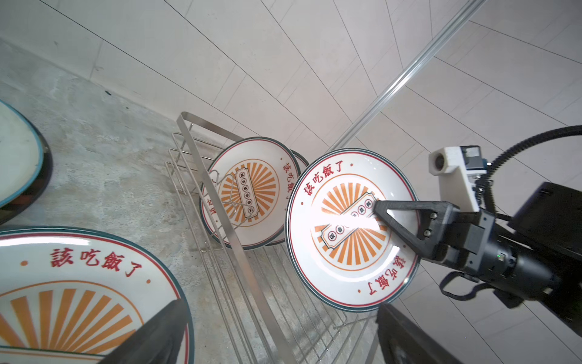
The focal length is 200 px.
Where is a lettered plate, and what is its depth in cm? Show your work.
Position in the image: (253, 171)
Edges: (240, 140), (281, 231)
Span in the image = √((281 − 240)² + (231 − 140)²) = 100 px
True span ≈ 17.0 cm
Depth = focal length × true span / span in the image = 200 × 17.0 / 100 = 34.0 cm
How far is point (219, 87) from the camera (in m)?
0.55
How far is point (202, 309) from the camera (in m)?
0.26
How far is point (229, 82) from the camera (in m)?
0.55
